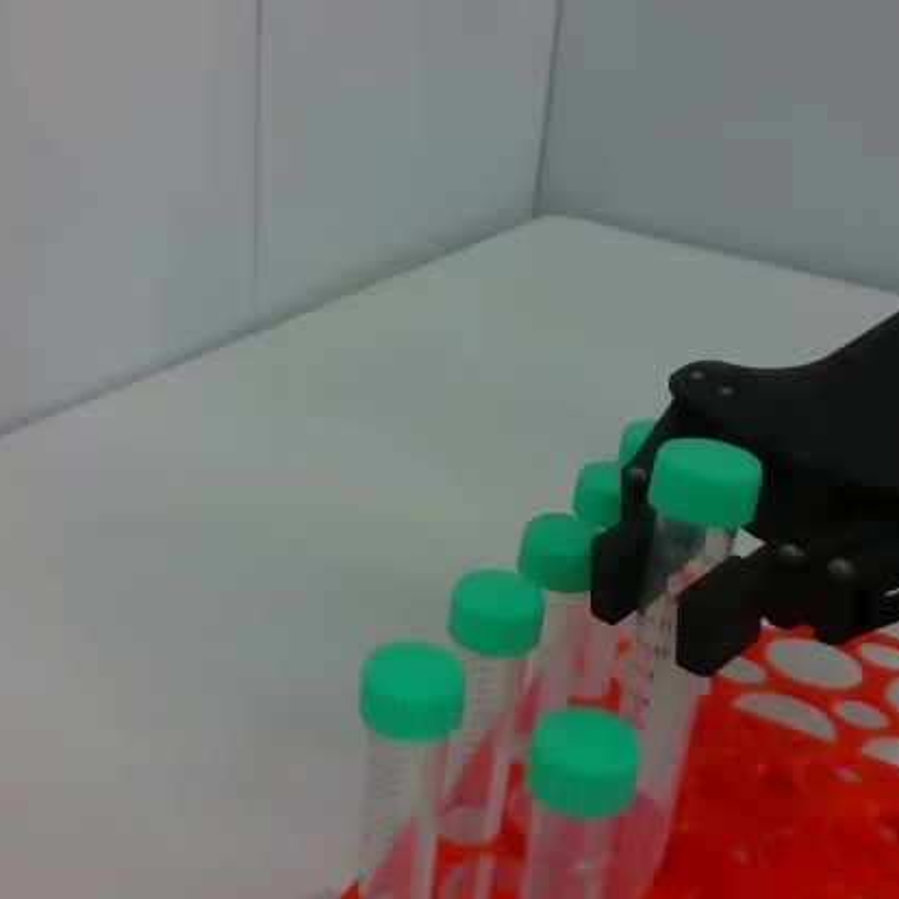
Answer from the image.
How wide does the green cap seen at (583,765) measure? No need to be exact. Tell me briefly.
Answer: Close to 0.02 m.
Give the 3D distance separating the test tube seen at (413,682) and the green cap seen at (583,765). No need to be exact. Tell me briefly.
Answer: 0.04 m or so.
